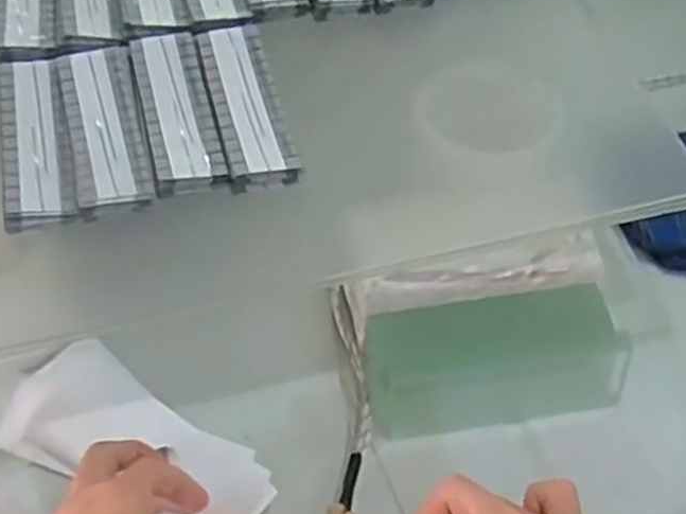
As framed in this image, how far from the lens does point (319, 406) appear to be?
508 mm

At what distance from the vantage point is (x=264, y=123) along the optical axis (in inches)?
19.83

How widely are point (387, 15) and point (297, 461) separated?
299 mm

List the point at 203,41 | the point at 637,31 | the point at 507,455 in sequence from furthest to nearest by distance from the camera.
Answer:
the point at 637,31
the point at 203,41
the point at 507,455

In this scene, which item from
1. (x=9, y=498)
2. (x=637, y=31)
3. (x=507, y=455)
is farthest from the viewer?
(x=637, y=31)

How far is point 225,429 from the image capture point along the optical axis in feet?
1.654

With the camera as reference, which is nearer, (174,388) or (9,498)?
(9,498)

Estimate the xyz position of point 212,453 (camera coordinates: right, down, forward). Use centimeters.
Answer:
(-7.4, 11.1, 47.2)

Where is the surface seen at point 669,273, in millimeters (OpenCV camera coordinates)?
(214, 12, 574)

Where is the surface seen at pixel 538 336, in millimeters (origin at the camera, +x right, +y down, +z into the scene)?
(114, 47, 506)

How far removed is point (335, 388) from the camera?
20.19 inches

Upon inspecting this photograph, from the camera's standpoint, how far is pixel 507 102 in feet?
1.742

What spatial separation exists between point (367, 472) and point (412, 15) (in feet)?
0.998

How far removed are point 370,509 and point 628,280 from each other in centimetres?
23.7

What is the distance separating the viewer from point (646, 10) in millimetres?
831

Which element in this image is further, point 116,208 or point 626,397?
point 626,397

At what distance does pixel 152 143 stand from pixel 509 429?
0.267 meters

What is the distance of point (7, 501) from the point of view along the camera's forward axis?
442 millimetres

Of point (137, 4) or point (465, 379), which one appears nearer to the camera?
point (465, 379)

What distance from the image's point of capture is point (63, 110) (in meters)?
0.509

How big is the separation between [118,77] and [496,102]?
23.4 cm

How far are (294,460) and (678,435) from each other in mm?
228

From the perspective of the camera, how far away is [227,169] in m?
0.478
